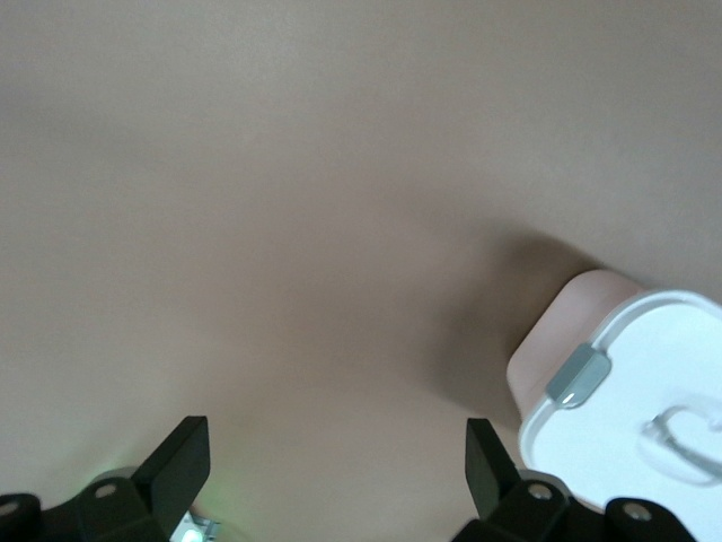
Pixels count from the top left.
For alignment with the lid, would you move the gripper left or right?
right
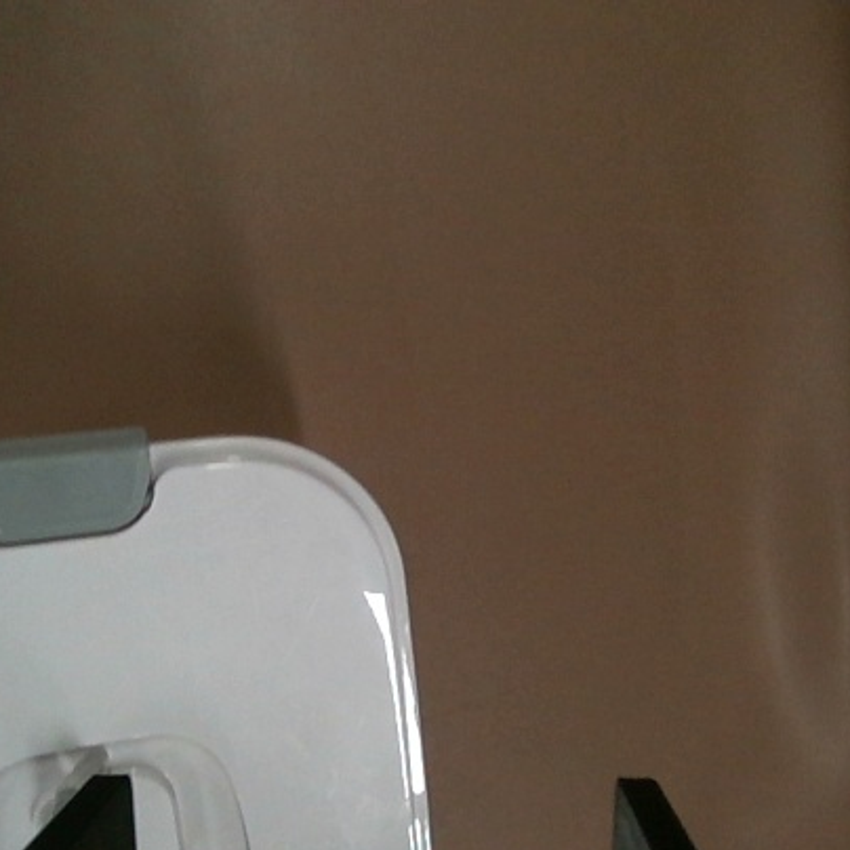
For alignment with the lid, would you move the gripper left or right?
left
